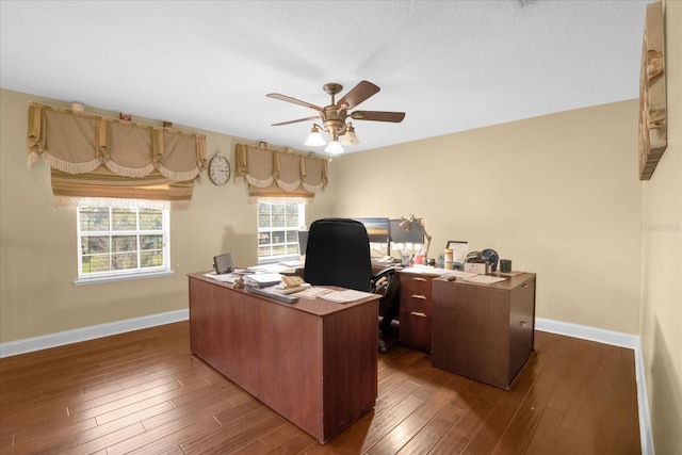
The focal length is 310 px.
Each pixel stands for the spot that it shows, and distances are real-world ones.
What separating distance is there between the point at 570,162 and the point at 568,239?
0.82m

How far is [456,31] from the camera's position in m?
1.95

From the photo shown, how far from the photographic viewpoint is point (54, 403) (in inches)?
82.9

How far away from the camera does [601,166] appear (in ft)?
10.3

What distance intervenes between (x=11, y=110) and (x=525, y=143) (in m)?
5.19

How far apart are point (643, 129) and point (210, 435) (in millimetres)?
2849

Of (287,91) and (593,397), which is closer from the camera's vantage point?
(593,397)

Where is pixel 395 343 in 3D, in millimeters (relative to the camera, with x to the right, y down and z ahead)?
(558, 1181, 3156)

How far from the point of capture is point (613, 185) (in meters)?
3.08

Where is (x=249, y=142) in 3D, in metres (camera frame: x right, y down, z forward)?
(-1.32, -1.23, 4.50)

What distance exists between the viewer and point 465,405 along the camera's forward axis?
6.81ft

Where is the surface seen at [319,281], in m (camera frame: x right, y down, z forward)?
(-0.17, 0.43, 2.48)

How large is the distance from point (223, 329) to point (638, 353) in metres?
3.53

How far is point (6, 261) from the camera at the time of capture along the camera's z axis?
2834mm

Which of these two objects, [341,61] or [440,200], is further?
[440,200]

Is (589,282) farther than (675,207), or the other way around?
(589,282)

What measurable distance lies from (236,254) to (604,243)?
4.33m

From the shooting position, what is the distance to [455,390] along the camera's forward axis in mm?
2252

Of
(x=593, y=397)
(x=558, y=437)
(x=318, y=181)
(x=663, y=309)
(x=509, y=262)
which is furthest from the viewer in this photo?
(x=318, y=181)

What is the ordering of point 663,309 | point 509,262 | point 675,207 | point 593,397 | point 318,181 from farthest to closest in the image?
point 318,181, point 509,262, point 593,397, point 663,309, point 675,207

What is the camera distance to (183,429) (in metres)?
1.85

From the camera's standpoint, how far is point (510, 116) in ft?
11.5

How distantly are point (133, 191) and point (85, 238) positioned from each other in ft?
2.23
